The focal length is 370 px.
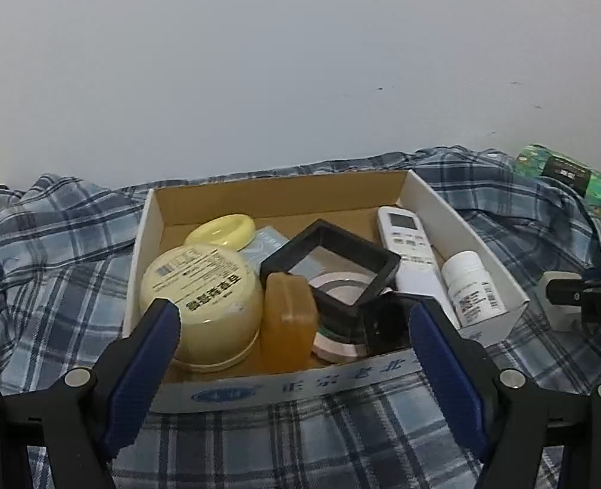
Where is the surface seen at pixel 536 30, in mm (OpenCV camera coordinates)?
(364, -311, 398)

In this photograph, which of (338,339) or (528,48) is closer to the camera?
(338,339)

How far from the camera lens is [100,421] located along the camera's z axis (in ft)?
0.210

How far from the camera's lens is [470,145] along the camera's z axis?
0.487 meters

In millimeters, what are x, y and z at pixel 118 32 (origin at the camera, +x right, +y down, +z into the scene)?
(-172, -194, 270)

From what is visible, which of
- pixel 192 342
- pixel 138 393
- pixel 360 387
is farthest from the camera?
pixel 360 387

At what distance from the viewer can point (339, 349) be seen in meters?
0.206

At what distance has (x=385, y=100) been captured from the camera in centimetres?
40.4

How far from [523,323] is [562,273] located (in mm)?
49

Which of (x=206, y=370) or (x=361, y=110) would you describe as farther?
(x=361, y=110)

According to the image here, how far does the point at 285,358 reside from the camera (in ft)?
0.609

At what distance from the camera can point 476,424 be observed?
6.7 centimetres

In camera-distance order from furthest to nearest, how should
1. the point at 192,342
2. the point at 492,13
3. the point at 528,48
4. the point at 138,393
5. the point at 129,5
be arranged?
the point at 528,48
the point at 492,13
the point at 129,5
the point at 192,342
the point at 138,393

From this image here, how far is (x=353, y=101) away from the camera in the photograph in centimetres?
39.3

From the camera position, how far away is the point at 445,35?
0.371 metres

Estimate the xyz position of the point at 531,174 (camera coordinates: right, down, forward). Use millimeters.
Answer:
(264, -73, 352)

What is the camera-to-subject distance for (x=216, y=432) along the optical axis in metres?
0.176

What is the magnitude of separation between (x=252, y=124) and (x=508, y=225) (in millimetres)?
291

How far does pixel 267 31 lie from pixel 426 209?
0.231 m

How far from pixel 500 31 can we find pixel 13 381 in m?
0.635

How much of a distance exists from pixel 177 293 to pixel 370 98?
0.323 meters

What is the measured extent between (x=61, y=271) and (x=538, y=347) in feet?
1.180

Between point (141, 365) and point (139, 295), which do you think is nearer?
point (141, 365)
